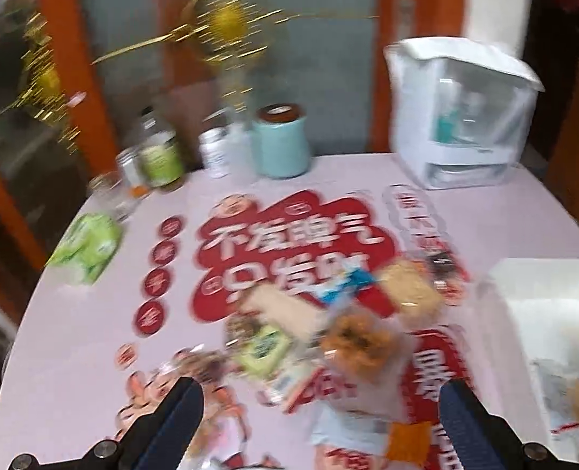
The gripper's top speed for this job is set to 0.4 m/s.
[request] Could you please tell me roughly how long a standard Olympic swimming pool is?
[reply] 50 metres
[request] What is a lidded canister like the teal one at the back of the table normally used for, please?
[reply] Storing things
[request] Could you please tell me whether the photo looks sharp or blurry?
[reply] Rather blurry
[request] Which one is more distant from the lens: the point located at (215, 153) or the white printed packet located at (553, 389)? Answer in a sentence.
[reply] Checking the point located at (215, 153) against the white printed packet located at (553, 389), the farther from the camera turns out to be the point located at (215, 153).
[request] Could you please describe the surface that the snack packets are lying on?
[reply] They are lying on a pale pinkish table with red and white printed designs.
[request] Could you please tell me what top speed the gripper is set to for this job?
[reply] The gripper's top speed is set to 0.4 m/s.
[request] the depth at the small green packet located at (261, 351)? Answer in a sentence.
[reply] Relative to the camera, the small green packet located at (261, 351) sits at a depth of 352 mm.
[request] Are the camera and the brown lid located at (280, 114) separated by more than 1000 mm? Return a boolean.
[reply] False
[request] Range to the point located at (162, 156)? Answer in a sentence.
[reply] The z-distance from the camera to the point located at (162, 156) is 629 mm.
